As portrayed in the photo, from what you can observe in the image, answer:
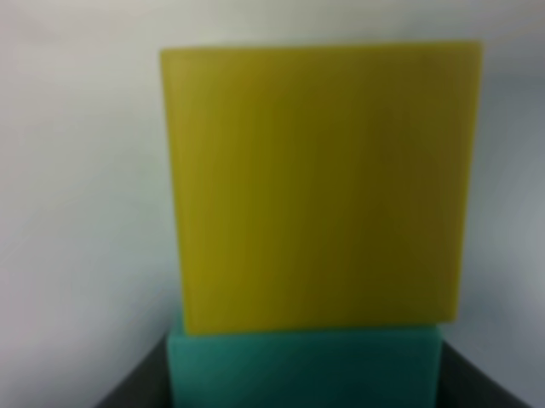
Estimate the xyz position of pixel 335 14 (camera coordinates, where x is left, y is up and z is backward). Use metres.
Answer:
(-0.012, 0.037, -0.101)

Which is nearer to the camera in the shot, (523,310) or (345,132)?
(345,132)

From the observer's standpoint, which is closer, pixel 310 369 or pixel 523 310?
pixel 310 369

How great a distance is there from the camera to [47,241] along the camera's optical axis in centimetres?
11.2

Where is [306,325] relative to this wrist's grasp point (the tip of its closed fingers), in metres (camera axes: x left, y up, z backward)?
(-0.003, 0.008, 0.025)

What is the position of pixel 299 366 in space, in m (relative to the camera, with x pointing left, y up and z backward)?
(-0.005, -0.030, -0.096)

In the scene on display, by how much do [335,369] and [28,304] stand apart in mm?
70

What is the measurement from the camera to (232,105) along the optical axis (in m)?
0.08

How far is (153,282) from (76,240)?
0.74 inches

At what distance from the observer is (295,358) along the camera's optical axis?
0.314 ft

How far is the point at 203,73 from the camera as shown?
0.257 feet

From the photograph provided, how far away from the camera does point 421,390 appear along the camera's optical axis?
98 mm

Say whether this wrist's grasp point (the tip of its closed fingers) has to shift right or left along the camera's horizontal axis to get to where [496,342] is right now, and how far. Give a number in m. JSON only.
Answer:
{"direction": "right", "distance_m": 0.039}

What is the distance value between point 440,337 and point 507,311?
0.125 feet

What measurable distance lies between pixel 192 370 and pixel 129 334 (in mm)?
19

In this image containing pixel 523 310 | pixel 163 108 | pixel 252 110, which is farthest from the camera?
pixel 523 310

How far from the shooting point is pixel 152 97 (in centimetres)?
10.3

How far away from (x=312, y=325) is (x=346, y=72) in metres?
0.04

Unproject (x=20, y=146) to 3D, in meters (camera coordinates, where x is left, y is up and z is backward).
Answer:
(0.051, 0.012, -0.104)

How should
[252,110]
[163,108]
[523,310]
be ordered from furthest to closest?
[523,310], [163,108], [252,110]

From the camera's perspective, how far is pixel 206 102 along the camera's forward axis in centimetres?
8.0

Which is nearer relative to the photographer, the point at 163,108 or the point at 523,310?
the point at 163,108

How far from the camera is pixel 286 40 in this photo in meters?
0.10

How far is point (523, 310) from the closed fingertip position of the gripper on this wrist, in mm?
57

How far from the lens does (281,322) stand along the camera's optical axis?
0.10 m
